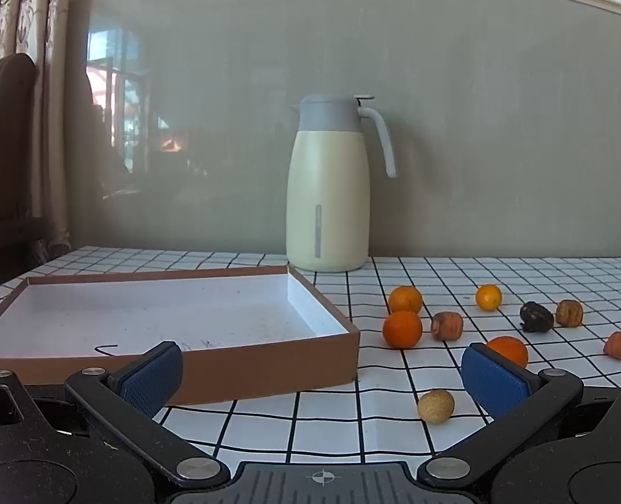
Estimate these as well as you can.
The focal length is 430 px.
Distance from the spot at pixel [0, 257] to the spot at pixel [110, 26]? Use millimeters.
509 millimeters
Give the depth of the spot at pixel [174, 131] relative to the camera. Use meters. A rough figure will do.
0.77 meters
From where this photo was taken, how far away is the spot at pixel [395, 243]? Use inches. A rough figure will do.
31 inches
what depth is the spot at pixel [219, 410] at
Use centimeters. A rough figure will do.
30 centimeters
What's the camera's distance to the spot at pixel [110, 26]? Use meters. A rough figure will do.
0.72 meters
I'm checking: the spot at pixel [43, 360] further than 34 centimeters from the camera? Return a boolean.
False
